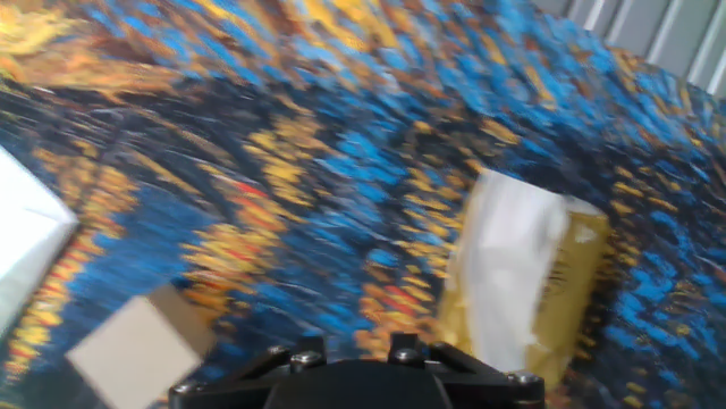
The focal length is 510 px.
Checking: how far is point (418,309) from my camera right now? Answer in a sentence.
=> Along the camera's viewing axis, point (418,309) is 40 centimeters out.
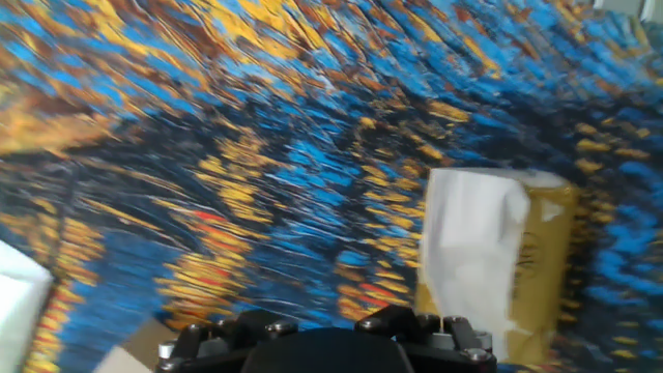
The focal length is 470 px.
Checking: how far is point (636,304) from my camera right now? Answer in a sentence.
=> Along the camera's viewing axis, point (636,304) is 38 centimeters out.
